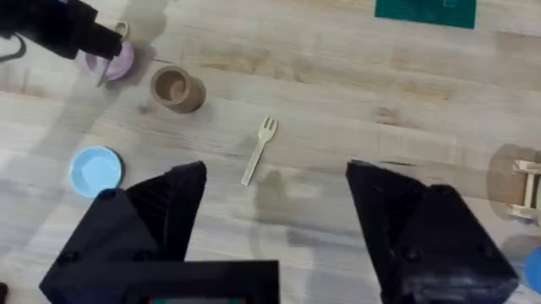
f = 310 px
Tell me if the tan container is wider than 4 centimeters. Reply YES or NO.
YES
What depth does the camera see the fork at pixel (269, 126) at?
about 48.3 centimeters
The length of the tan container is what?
about 7.9 centimeters
